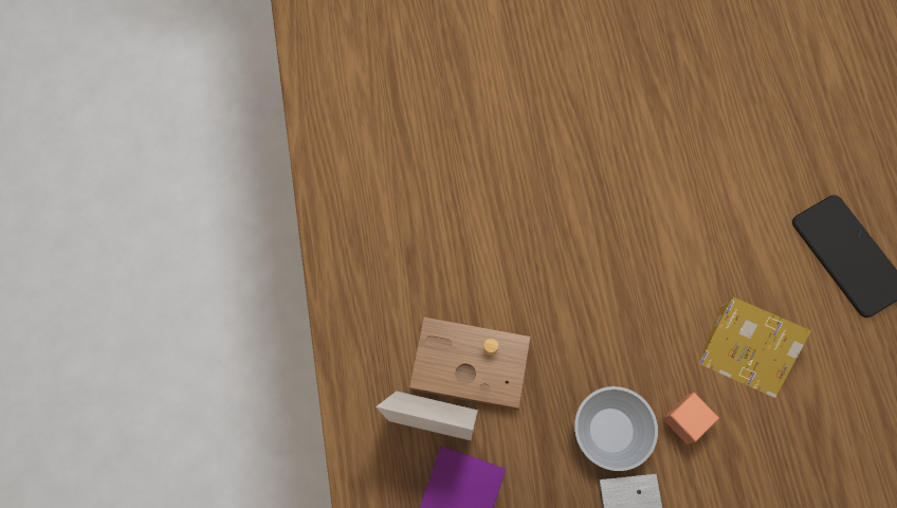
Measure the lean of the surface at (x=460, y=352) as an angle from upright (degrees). 90
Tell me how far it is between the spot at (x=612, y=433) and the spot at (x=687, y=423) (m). 0.088
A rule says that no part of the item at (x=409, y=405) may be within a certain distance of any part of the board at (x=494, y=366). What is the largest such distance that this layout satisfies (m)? 0.005
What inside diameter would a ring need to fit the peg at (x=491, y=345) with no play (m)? 0.017
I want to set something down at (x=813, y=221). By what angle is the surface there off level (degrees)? 0
